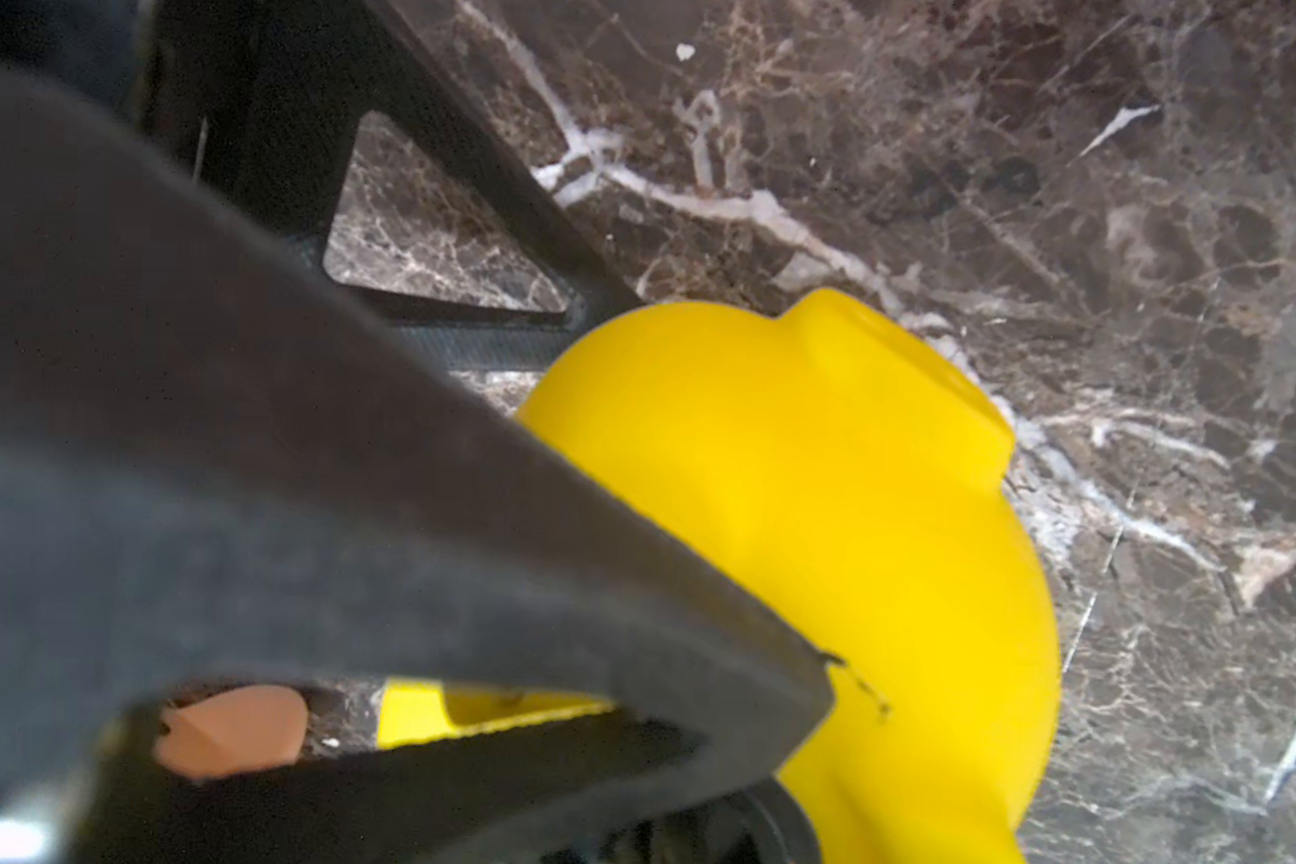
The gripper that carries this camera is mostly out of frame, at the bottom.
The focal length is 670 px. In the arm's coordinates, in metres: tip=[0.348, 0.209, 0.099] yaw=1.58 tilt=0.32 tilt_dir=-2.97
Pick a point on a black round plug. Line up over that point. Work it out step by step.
Black round plug: at (779, 859)
Spot straight below the gripper: (673, 604)
Offset right in the picture ≈ 0.015 m
Offset up in the picture ≈ 0.005 m, after correcting for the viewing angle (in raw pixels, the point is below the landing spot)
Picture right, in the arm's axes = (cos(yaw), sin(yaw)) = (cos(1.58), sin(1.58)) = (-0.009, 1.000)
Picture up, in the arm's axes = (-sin(yaw), cos(yaw)) = (-1.000, -0.009)
Move = offset right × picture right + offset up × picture up = 0.015 × (-0.009, 1.000) + 0.005 × (-1.000, -0.009) = (-0.005, 0.015) m
Goal = tip + move = (0.348, 0.209) + (-0.005, 0.015) = (0.343, 0.224) m
Length of the move = √((-0.005)² + 0.015²) = 0.016 m
Lined up already (within 0.02 m)? 0.016 < 0.02, so yes
